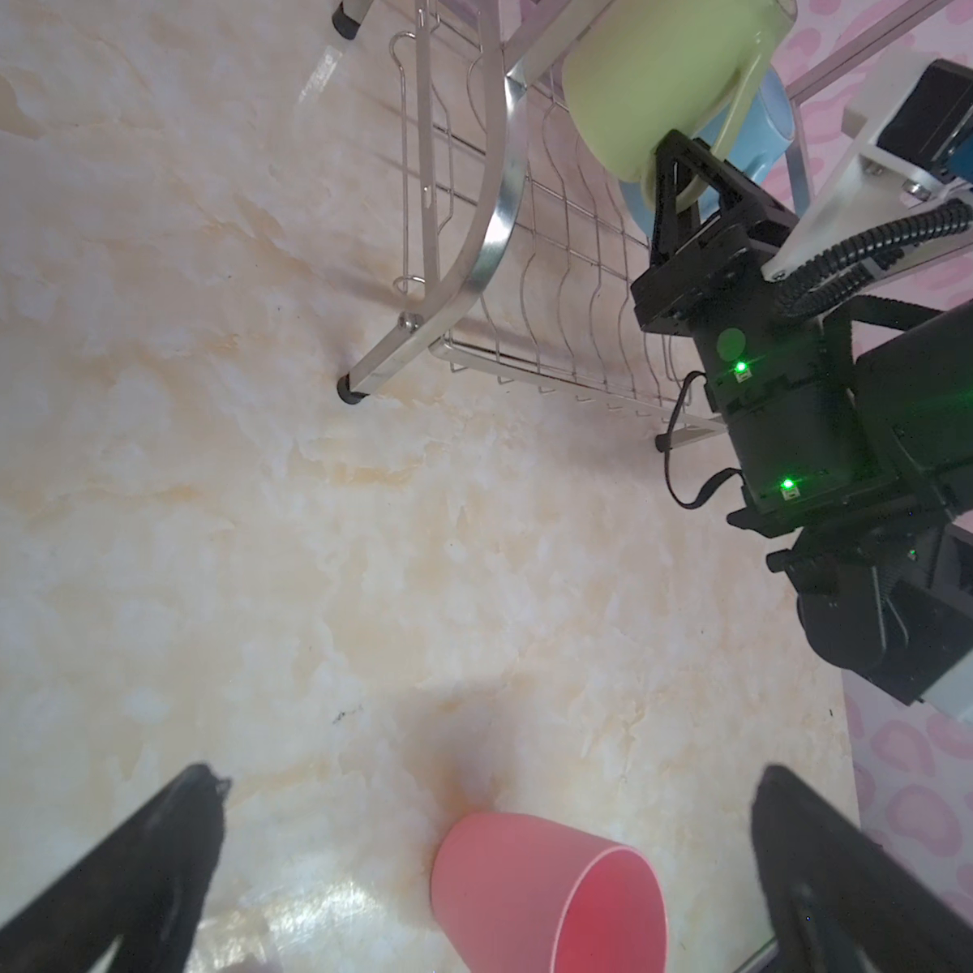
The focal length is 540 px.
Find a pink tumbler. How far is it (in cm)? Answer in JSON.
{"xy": [546, 893], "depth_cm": 23.1}
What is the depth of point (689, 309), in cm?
28.3
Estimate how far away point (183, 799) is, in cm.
8.4
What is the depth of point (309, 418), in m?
0.293
